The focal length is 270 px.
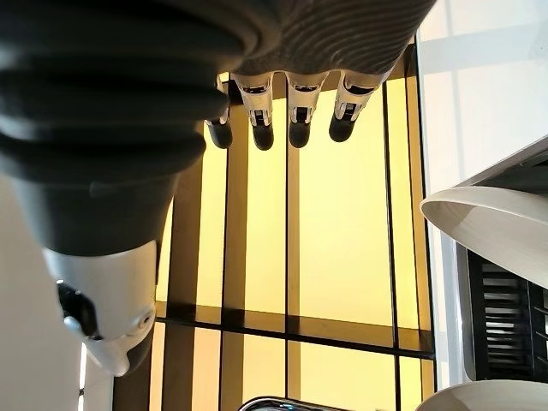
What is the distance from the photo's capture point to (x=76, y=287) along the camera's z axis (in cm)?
6.6

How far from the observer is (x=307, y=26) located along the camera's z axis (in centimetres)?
6.7

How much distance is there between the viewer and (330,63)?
81 mm

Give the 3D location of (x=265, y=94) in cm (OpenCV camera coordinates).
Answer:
(0.2, -6.1, 13.3)

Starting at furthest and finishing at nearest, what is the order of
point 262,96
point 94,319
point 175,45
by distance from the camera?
point 262,96 > point 94,319 > point 175,45

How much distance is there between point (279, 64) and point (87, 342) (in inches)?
3.82

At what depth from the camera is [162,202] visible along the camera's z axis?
67mm

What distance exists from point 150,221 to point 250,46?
0.049m

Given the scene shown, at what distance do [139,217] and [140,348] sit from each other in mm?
48

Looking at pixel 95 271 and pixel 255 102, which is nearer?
pixel 95 271

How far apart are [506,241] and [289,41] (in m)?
0.298

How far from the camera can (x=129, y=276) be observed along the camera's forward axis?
70 millimetres

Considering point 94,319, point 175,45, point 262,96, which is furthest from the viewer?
point 262,96

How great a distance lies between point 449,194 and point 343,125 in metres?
0.111

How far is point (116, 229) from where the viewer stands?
0.201 feet

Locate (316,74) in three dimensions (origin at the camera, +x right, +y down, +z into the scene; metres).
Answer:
(0.018, -0.047, 0.088)

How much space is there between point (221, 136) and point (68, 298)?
12.3cm

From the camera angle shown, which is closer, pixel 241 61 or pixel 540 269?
pixel 241 61

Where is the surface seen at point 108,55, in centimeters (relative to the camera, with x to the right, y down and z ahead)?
(-2.6, -2.8, 4.7)

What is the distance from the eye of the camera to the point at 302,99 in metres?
0.134

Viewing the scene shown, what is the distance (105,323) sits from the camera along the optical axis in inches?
2.89

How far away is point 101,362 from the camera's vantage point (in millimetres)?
82

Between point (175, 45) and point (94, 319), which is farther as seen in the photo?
point (94, 319)
